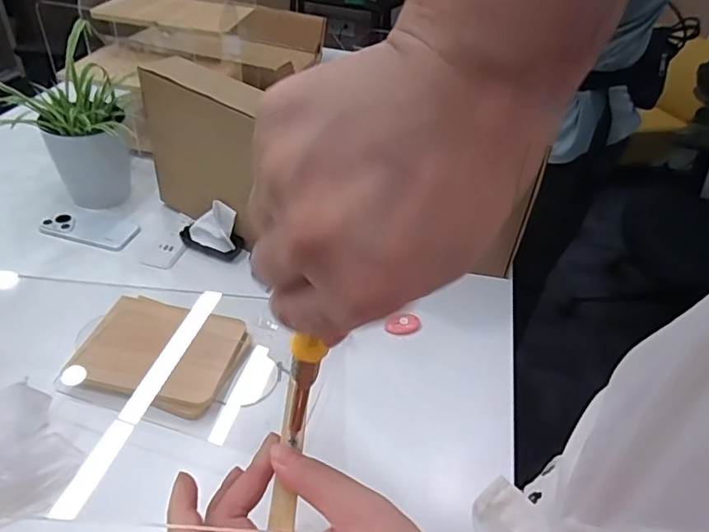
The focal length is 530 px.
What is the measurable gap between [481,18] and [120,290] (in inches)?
30.00

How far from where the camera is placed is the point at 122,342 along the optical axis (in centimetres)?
67.4

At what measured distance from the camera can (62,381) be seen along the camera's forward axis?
0.62 metres

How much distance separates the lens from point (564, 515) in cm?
29.1

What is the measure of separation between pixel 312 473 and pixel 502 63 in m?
0.19

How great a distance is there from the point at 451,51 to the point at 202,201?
0.80 meters

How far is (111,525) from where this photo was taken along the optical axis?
1.780 feet

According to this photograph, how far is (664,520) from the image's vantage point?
204 mm

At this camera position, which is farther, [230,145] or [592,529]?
[230,145]

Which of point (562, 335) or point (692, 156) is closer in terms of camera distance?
point (562, 335)

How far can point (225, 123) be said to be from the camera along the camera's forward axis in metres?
0.75

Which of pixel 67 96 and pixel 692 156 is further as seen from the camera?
pixel 692 156

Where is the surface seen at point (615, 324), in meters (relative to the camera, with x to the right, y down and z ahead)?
(0.848, 0.191, 1.712)

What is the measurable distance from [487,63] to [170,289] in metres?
0.74

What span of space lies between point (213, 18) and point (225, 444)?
0.92 meters

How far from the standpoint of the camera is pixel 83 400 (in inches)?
24.51

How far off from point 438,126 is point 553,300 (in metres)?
1.72

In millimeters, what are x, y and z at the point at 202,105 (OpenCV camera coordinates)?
(-219, -232, 764)

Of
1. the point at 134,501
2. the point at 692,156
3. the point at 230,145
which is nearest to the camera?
the point at 134,501

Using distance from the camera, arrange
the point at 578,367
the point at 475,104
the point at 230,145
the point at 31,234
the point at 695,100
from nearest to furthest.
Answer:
the point at 475,104, the point at 230,145, the point at 31,234, the point at 578,367, the point at 695,100

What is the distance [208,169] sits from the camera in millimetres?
831

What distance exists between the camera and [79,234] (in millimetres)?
882

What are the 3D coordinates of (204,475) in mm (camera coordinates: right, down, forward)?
(-163, 228, 575)
